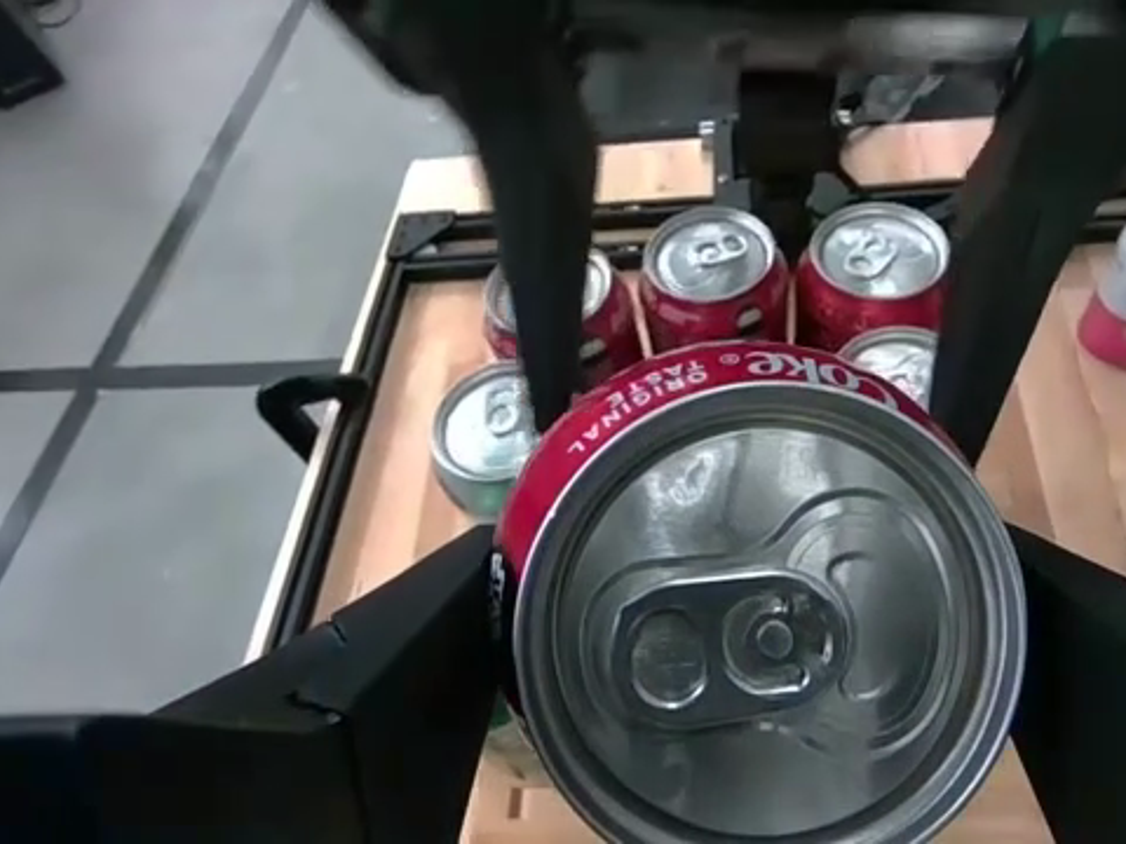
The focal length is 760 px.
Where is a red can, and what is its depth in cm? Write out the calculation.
Position in the image: (716, 289)
Endpoints: (644, 284), (787, 268)
Span in pixels = sqrt((787 - 644)**2 + (284 - 268)**2) = 144 px
Physical span ~ 5.9 cm
Depth = focal length * physical span / span in pixels = 760 * 5.9 / 144 = 31.1 cm
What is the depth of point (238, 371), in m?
1.87
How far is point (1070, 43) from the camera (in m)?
0.12
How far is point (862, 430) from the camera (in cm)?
8.9
